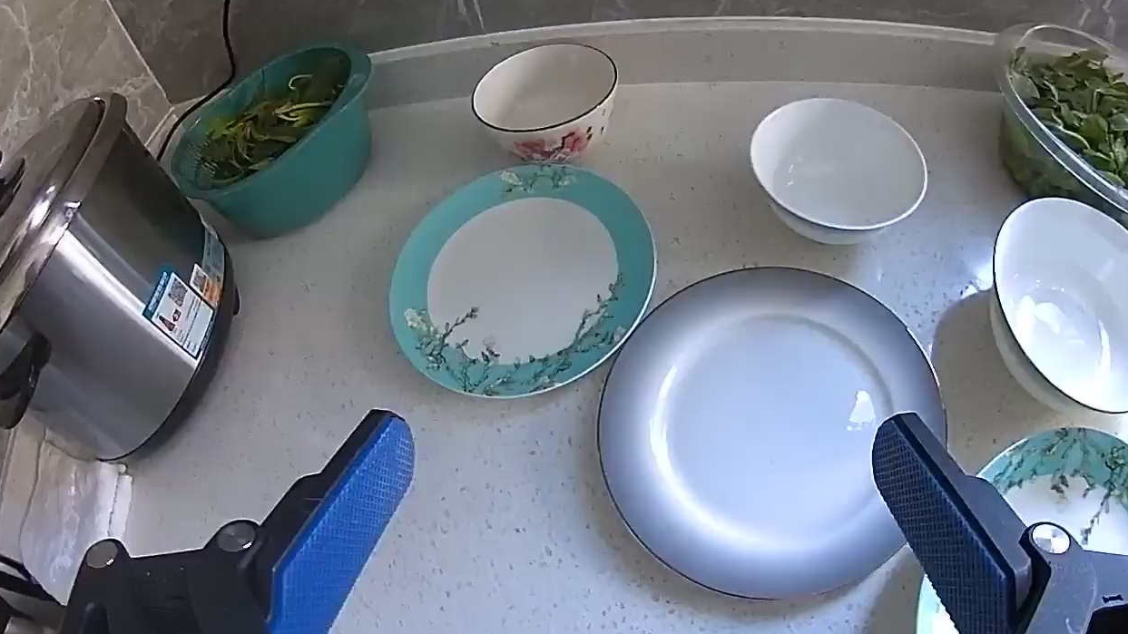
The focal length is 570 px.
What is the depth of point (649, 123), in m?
0.490
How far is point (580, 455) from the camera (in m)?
0.335
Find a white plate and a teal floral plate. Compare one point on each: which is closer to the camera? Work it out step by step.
White plate: at (741, 407), depth ≈ 33.7 cm
Teal floral plate: at (524, 277), depth ≈ 40.4 cm
Compare the depths: 33.7 < 40.4
Answer: white plate
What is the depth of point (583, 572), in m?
0.294
